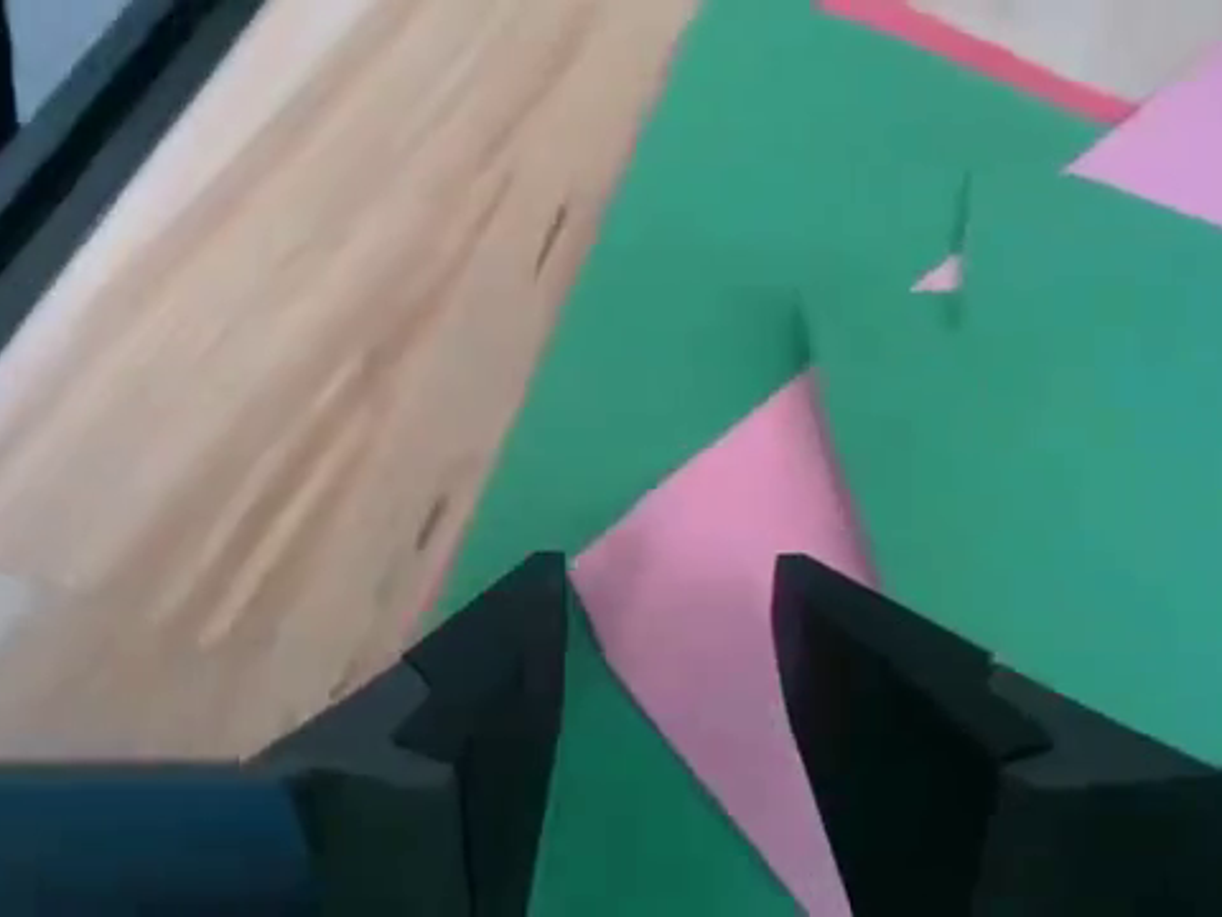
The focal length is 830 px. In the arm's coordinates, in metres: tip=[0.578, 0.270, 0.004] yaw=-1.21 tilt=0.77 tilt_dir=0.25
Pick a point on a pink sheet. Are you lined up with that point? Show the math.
Pink sheet: pixel (721, 635)
Going straight down, the gripper lands at: (672, 614)
Error right in the picture ≈ 0.007 m
Error up in the picture ≈ -0.002 m
Picture right, in the arm's axes = (cos(yaw), sin(yaw)) = (cos(-1.21), sin(-1.21)) = (0.353, -0.936)
Picture up, in the arm's axes = (-sin(yaw), cos(yaw)) = (0.936, 0.353)
Move = error right · picture right + error up · picture up = 0.007 · (0.353, -0.936) + (-0.002) · (0.936, 0.353) = (0.001, -0.007) m
Target = tip + move = (0.578, 0.270) + (0.001, -0.007) = (0.579, 0.263) m
Length of the move = √(0.001² + (-0.007)²) = 0.007 m
Lined up (within 0.02 m)? 0.007 < 0.02, so yes
